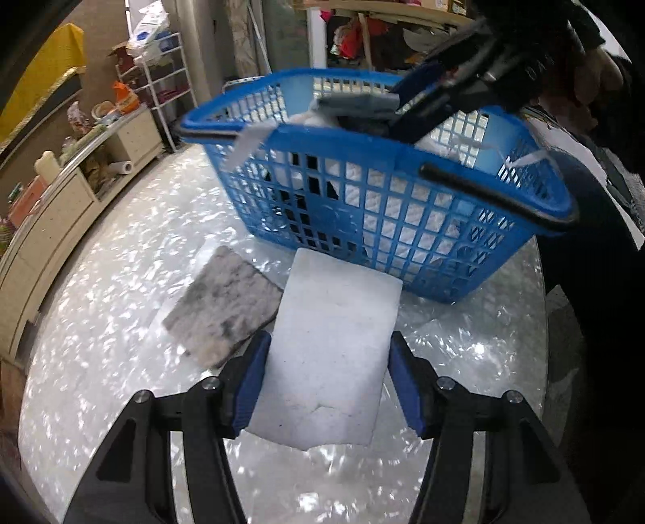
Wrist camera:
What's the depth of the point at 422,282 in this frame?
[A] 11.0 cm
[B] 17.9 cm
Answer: [B] 17.9 cm
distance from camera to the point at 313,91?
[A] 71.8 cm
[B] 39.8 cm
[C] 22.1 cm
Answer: [C] 22.1 cm
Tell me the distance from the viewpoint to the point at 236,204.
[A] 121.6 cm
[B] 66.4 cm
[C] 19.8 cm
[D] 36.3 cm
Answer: [C] 19.8 cm
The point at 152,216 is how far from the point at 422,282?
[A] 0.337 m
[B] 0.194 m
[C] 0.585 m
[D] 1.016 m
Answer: [A] 0.337 m
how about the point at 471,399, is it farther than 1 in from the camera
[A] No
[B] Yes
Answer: [B] Yes
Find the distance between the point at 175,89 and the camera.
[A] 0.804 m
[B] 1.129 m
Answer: [B] 1.129 m
